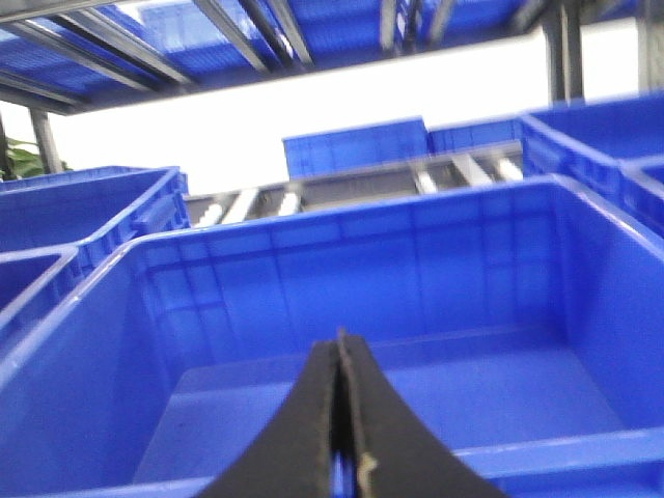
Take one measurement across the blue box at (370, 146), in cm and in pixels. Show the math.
Real size ≈ 42.5 cm
Opposite edges: (287, 159), (426, 138)
Apparent size = √((426 - 287)² + (159 - 138)²) = 141 px
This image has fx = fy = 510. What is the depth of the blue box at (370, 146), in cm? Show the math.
Distance from the camera = focal length × real size / apparent size = 510 × 42.5 / 141 = 153.7 cm
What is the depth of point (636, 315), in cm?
36.1
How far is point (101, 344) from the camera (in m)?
0.421
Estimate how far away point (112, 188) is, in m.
0.837
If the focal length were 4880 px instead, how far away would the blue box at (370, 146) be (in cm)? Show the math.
Distance from the camera = focal length × real size / apparent size = 4880 × 42.5 / 141 = 1470.9 cm
